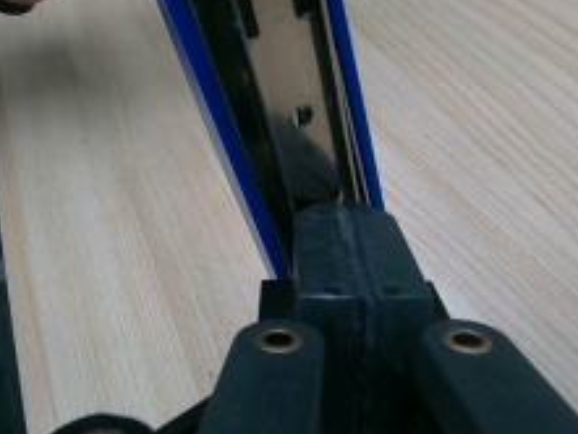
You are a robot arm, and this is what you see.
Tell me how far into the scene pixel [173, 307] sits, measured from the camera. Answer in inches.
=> 7.6
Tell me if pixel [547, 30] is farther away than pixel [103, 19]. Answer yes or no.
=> No.
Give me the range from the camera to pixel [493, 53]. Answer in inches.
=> 9.9
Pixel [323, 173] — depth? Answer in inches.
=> 4.4
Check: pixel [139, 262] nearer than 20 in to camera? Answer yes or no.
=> Yes.
